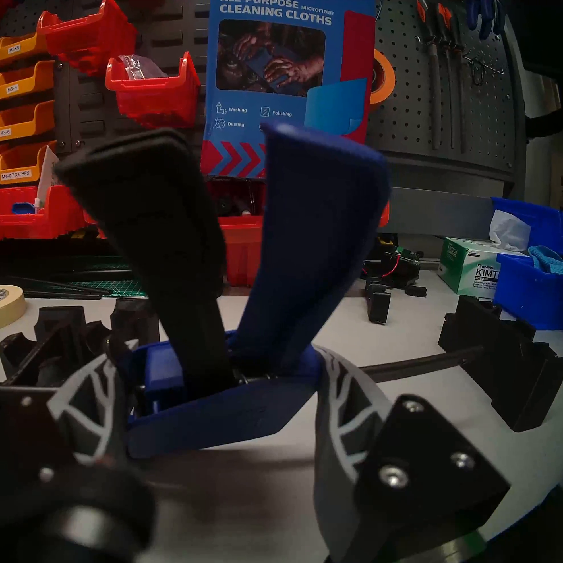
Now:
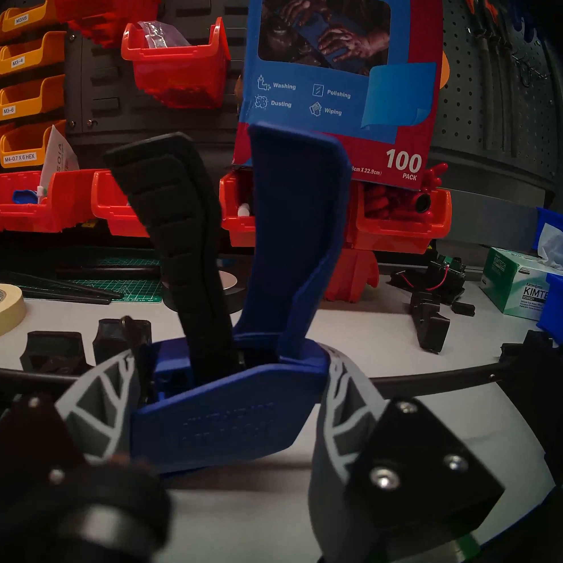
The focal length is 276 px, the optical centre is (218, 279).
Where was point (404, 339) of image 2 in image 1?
[355, 315]
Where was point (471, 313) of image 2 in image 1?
[423, 294]
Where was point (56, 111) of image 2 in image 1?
[48, 132]
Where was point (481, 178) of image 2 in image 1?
[433, 176]
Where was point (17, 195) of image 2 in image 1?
[16, 207]
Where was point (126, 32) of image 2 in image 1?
[109, 65]
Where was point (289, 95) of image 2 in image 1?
[242, 117]
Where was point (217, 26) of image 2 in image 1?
[184, 60]
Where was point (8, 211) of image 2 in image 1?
[9, 220]
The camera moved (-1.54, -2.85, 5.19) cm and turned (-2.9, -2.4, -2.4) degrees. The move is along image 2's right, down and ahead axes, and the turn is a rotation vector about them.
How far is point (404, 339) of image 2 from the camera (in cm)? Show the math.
In image 1: (355, 315)
Lens distortion: too large to triangulate
Depth ≈ 27.0 cm
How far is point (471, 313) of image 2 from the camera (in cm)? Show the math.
In image 1: (423, 294)
Lens distortion: too large to triangulate
Depth ≈ 31.7 cm
